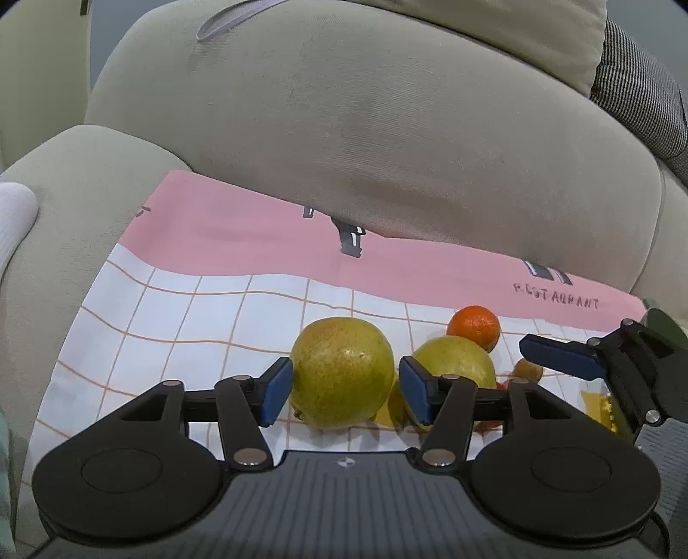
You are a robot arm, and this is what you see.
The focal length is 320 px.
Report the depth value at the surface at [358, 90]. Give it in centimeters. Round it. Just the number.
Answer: 31
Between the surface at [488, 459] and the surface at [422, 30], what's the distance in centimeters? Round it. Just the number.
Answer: 43
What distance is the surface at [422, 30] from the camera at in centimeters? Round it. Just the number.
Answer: 30
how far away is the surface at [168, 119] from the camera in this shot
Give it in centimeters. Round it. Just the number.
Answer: 32
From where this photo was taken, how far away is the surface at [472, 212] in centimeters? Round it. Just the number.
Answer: 37
